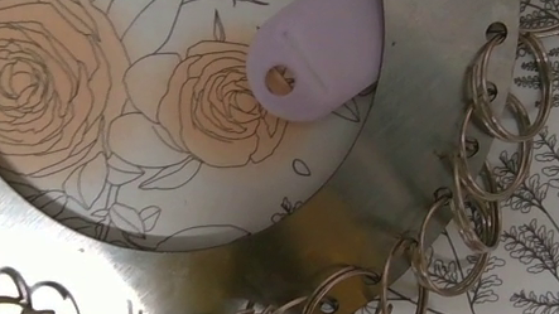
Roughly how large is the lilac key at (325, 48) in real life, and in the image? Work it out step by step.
Physical span ≈ 3.1 cm
Endpoints: (257, 97), (382, 8)
Span in pixels = √((382 - 257)² + (97 - 8)²) = 153 px
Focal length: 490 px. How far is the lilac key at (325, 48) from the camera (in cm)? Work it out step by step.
Depth = focal length · physical span / span in pixels = 490 · 3.1 / 153 = 9.9 cm
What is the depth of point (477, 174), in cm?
10.9
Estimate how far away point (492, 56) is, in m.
0.10
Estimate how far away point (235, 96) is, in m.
0.10
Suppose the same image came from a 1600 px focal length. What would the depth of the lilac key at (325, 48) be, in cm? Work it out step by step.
Depth = focal length · physical span / span in pixels = 1600 · 3.1 / 153 = 32.4 cm
